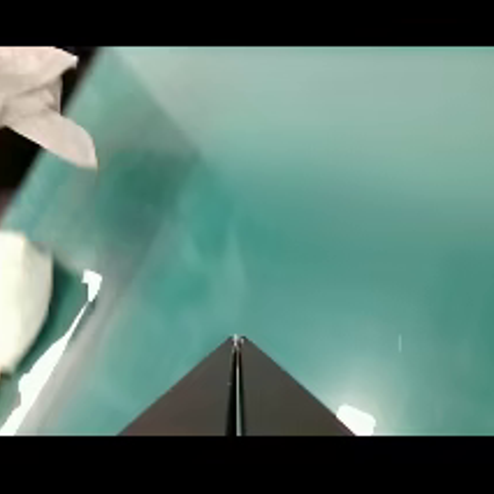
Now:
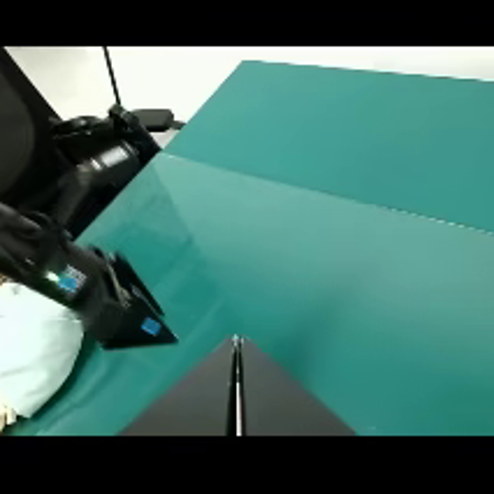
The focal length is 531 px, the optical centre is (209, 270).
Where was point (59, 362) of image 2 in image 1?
[26, 316]
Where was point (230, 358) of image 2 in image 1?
on the gripper
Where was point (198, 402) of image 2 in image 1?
on the gripper
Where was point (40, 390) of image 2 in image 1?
[12, 348]
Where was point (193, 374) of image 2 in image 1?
on the gripper
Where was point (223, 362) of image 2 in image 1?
on the gripper
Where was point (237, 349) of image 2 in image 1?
on the gripper
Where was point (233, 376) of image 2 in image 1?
on the gripper
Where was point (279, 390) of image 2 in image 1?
on the gripper
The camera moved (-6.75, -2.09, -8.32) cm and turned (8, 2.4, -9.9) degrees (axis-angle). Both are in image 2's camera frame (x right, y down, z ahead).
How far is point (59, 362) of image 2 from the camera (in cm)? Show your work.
Match in image 1: (26, 316)
Lens distortion: small
With the camera's turn undone = (26, 316) rotated by (-8, -2.4, 9.9) degrees = (-15, 357)
Disparity in x = -15 - 59 = -74 px
Pixels from centre = -15 - 209 = -224 px
Depth = (focal length × move right - pixels from centre × move ahead) / disparity = (531 × (-6.75) - (-224) × (-8.32)) / (-74) = (-3584.25 - 1863.68) / (-74) = -5447.93 / (-74) = 73.6 cm
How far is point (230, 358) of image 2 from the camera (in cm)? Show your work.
Match in image 1: it moves with the camera, so can't triangulate
Depth ≈ 14.8 cm
